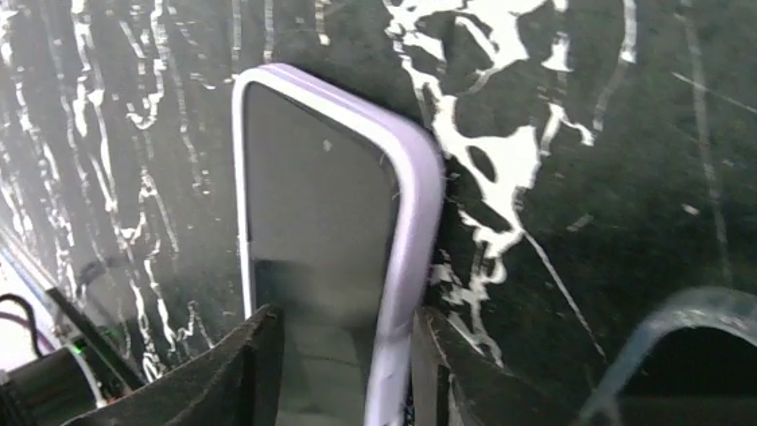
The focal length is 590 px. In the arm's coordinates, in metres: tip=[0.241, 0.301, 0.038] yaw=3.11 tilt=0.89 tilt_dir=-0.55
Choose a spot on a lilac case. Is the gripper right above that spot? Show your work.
Lilac case: at (402, 139)
Where the gripper would land: (377, 302)
Error right in the image: about 0.007 m
Error up in the image: about 0.045 m
Image right, in the arm's axes = (cos(yaw), sin(yaw)) = (cos(3.11), sin(3.11)) = (-1.000, 0.032)
Image up, in the arm's axes = (-sin(yaw), cos(yaw)) = (-0.032, -1.000)
Move = error right * image right + error up * image up = 0.007 * (-1.000, 0.032) + 0.045 * (-0.032, -1.000) = (-0.008, -0.045) m
New position = tip + move = (0.241, 0.301) + (-0.008, -0.045) = (0.233, 0.256) m
Length of the move = sqrt((-0.008)^2 + (-0.045)^2) = 0.046 m
Lined up (within 0.02 m)? 0.046 >= 0.02, so no
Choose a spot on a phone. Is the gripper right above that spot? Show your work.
Phone: at (338, 163)
Where the gripper would land: (377, 302)
Error right in the image: about -0.014 m
Error up in the image: about 0.035 m
Image right, in the arm's axes = (cos(yaw), sin(yaw)) = (cos(3.11), sin(3.11)) = (-1.000, 0.032)
Image up, in the arm's axes = (-sin(yaw), cos(yaw)) = (-0.032, -1.000)
Move = error right * image right + error up * image up = -0.014 * (-1.000, 0.032) + 0.035 * (-0.032, -1.000) = (0.013, -0.035) m
New position = tip + move = (0.241, 0.301) + (0.013, -0.035) = (0.254, 0.266) m
Length of the move = sqrt(0.013^2 + (-0.035)^2) = 0.037 m
Lined up (within 0.02 m)? 0.037 >= 0.02, so no
